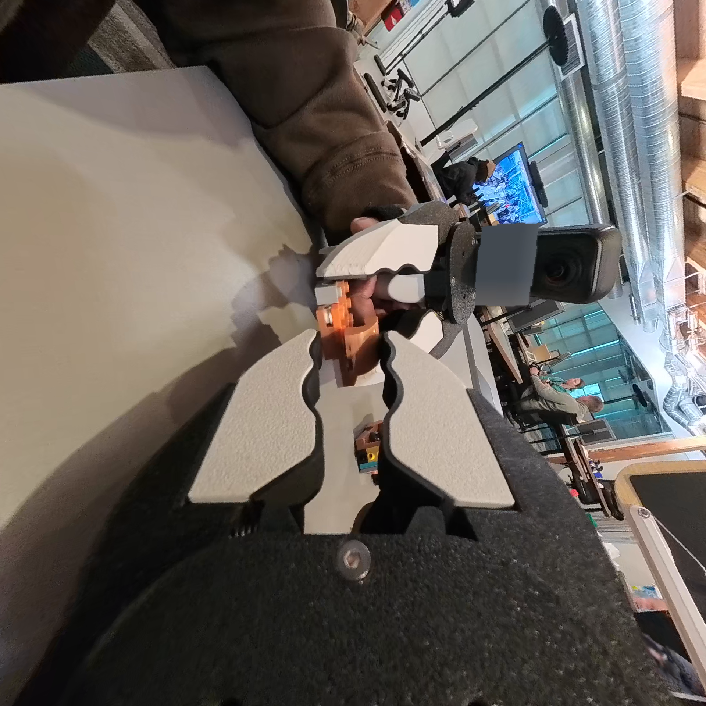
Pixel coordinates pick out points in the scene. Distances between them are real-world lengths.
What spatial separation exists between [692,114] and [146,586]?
5.920 meters

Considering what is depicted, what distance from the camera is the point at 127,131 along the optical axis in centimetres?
16.4

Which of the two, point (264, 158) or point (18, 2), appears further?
point (264, 158)

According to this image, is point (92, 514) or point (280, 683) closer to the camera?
point (280, 683)

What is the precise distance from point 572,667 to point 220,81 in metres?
0.379

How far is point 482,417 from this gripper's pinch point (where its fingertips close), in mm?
76

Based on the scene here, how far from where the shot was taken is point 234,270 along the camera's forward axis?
19.0 centimetres

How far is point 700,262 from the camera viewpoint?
412.3 cm

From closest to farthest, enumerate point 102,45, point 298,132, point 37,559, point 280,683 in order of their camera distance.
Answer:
1. point 280,683
2. point 37,559
3. point 298,132
4. point 102,45

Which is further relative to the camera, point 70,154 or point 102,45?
point 102,45

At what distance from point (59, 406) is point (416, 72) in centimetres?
691.9

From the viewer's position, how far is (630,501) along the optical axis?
416mm

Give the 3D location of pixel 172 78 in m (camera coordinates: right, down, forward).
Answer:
(-0.126, -0.192, 0.207)

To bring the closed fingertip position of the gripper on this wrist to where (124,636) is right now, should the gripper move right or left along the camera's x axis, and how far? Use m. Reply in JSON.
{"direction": "left", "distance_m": 0.032}

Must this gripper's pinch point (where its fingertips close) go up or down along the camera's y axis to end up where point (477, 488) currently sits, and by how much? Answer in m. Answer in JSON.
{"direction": "down", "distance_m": 0.039}

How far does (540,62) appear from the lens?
463.0 centimetres

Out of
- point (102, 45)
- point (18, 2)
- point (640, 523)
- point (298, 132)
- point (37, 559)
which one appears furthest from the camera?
point (102, 45)

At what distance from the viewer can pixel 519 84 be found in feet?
16.027

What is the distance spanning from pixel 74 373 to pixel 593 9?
5.681 meters

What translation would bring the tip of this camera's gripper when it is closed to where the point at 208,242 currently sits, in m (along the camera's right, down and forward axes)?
(-0.088, -0.059, 0.036)

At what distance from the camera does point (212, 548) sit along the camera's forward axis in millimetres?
51

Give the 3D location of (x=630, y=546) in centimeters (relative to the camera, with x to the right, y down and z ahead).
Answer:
(345.7, 241.4, 368.6)

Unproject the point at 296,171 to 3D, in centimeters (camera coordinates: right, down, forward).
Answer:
(-5.1, -16.6, 27.1)

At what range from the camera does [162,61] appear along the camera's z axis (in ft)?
4.551

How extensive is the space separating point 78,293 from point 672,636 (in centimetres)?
267.5

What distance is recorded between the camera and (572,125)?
4.776 m

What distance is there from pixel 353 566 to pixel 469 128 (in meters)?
2.419
